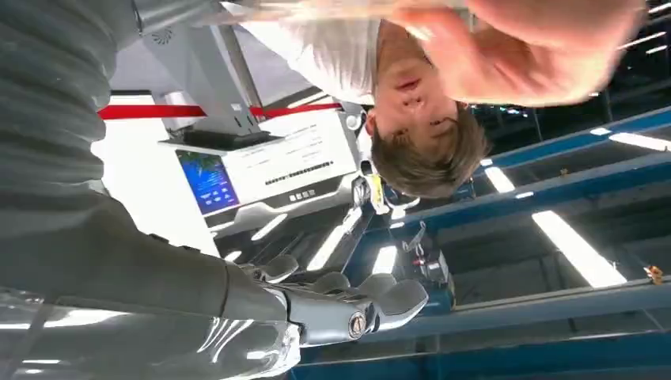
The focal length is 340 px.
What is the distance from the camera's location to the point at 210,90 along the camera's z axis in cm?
131.9

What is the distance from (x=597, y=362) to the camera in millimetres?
1787

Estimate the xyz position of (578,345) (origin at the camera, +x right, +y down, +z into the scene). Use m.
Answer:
(1.300, 0.820, 1.813)

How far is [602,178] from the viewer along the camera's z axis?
3.11 m

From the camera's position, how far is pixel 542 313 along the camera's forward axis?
2.07 m

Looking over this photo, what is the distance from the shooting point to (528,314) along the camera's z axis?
2.09 metres

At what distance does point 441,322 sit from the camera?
2204 millimetres

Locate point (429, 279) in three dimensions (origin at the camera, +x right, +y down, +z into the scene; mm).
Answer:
(590, 548, 2164)

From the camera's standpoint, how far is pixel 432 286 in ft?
7.11

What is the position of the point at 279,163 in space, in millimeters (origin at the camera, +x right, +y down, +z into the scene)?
(-889, -459, 5413)

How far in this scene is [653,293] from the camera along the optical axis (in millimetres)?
1900

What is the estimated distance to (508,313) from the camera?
6.932 ft
